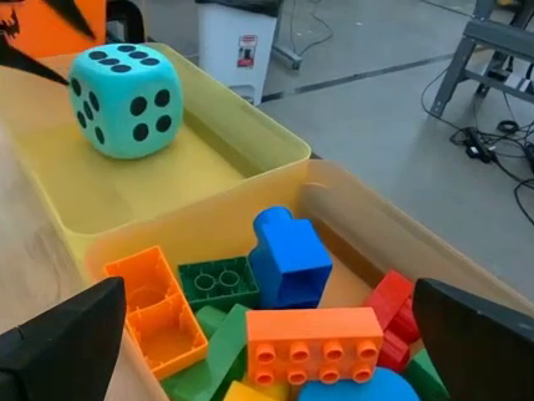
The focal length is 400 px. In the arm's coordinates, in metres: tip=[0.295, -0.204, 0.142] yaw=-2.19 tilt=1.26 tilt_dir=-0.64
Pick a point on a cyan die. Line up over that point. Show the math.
Cyan die: pixel (126, 101)
Going straight down, the gripper lands: below the image
Error right in the image ≈ -0.101 m
Error up in the image ≈ 0.255 m
Image right, in the arm's axes = (cos(yaw), sin(yaw)) = (cos(-2.19), sin(-2.19)) = (-0.580, -0.814)
Image up, in the arm's axes = (-sin(yaw), cos(yaw)) = (0.814, -0.580)
Move = error right × image right + error up × image up = -0.101 × (-0.580, -0.814) + 0.255 × (0.814, -0.580) = (0.266, -0.066) m
New position = tip + move = (0.295, -0.204) + (0.266, -0.066) = (0.561, -0.270) m
Distance to move = √(0.266² + (-0.066)²) = 0.274 m
Already lined up (within 0.02 m)? 0.274 ≥ 0.02, so no
